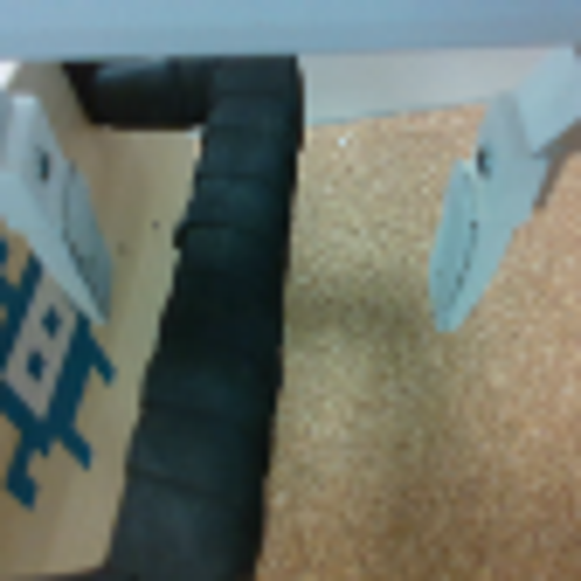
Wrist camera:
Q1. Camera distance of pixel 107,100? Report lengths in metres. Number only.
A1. 0.260

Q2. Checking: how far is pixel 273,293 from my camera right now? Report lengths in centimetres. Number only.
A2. 17.7

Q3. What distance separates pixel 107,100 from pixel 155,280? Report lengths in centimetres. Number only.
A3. 7.8

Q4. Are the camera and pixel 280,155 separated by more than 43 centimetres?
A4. No

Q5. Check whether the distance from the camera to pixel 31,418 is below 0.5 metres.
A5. Yes

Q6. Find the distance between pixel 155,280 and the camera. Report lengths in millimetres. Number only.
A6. 305

